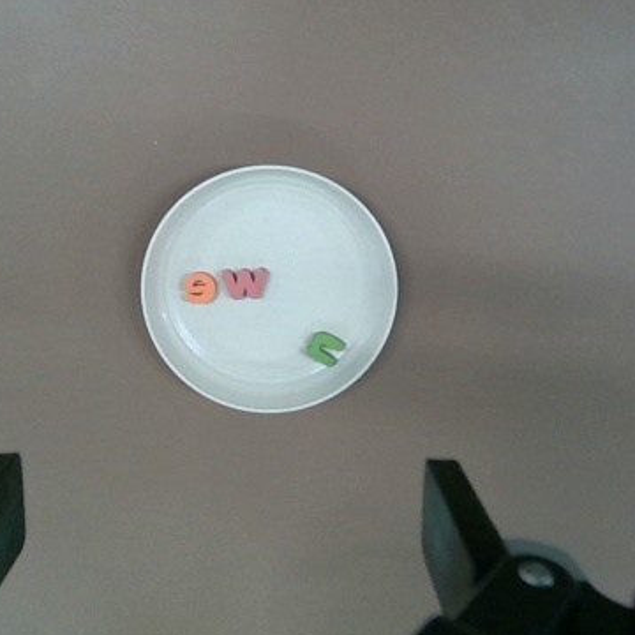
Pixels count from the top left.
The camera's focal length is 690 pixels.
Estimate how far the beige plate located at [270, 214] sits to the left or right of the gripper tips.

right by 0.5 inches

i need the depth for the beige plate located at [270, 214]
(a) 10.0 inches
(b) 21.1 inches

b

